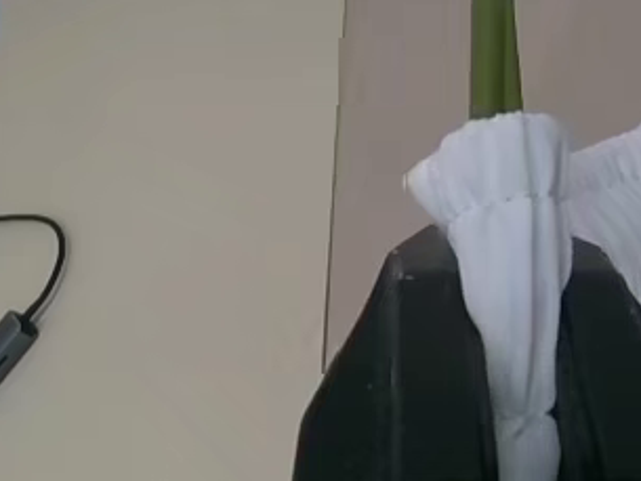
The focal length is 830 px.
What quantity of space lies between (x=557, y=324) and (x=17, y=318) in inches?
18.82

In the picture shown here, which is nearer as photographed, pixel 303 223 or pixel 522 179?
pixel 522 179

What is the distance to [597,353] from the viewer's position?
0.065 meters

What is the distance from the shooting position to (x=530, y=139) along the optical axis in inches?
3.09

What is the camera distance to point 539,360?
68 millimetres

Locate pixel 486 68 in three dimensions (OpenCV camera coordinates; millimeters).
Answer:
(19, -20, 95)

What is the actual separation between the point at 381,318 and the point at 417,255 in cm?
1.1

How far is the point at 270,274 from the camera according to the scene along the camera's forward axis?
422mm

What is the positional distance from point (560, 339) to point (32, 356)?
18.48 inches

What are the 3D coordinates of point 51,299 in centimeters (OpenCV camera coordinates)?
(-16.1, 3.5, 51.4)

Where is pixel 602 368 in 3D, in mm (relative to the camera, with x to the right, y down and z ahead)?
(22, 10, 63)

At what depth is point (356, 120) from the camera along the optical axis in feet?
1.472

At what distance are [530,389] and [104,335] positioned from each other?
16.81 inches

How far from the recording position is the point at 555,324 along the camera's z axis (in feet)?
0.229

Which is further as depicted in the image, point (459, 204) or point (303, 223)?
point (303, 223)

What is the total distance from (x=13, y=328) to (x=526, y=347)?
475 millimetres

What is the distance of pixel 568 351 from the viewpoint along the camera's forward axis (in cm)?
6.6

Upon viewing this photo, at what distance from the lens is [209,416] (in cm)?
39.5

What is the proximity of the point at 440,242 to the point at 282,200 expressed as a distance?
14.43 inches

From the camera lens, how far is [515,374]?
0.068m
